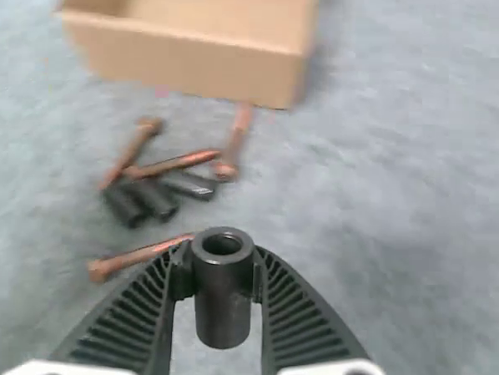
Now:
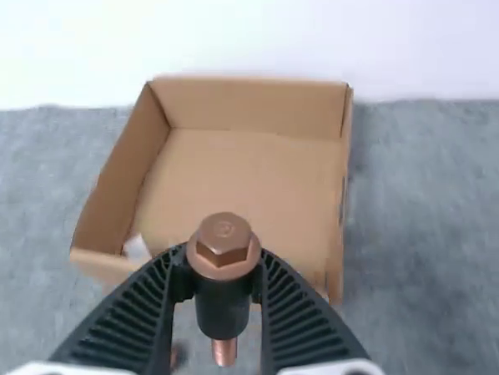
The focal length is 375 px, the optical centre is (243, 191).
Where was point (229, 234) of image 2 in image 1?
moved
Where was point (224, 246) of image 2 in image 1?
moved
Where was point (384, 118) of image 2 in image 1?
out of view
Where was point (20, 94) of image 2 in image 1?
out of view
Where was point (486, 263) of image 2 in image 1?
[442, 76]
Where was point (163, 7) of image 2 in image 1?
out of view
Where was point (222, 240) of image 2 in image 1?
moved
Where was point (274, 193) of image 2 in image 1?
[258, 10]
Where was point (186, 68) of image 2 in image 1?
out of view
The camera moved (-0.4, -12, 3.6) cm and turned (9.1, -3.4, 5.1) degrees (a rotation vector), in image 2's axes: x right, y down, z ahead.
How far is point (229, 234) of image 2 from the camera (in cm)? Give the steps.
Same point in image 1: it moved, so can't triangulate
Depth by eye ≈ 11.2 cm
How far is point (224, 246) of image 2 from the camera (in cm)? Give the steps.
Same point in image 1: it moved, so can't triangulate
Depth by eye ≈ 10.8 cm
